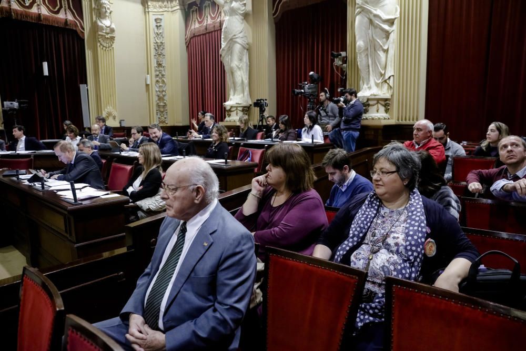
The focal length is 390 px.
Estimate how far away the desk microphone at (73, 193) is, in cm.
283.4
